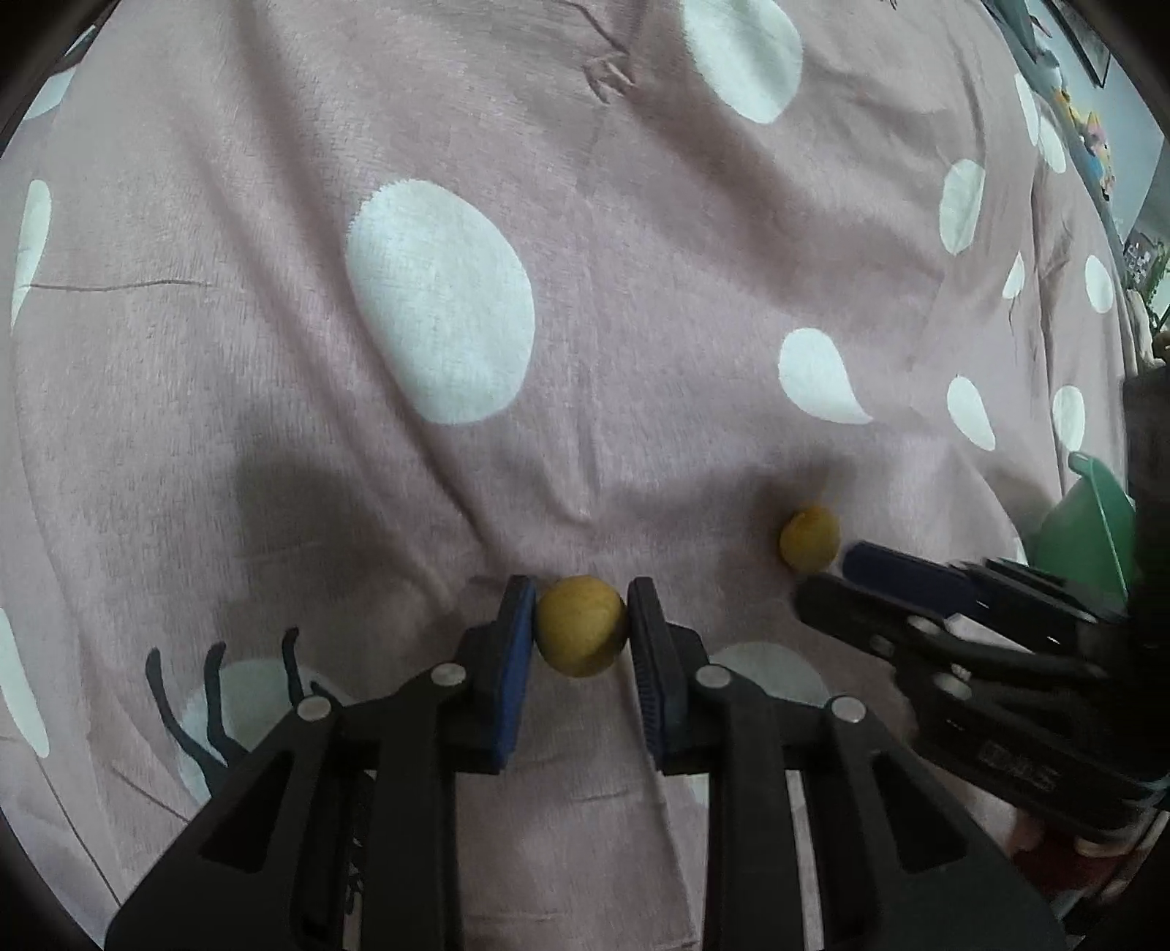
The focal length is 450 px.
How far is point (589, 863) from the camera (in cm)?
10.4
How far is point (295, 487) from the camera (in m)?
0.098
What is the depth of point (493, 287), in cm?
12.3
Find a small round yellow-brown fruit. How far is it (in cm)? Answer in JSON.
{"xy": [578, 612], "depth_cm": 10.6}
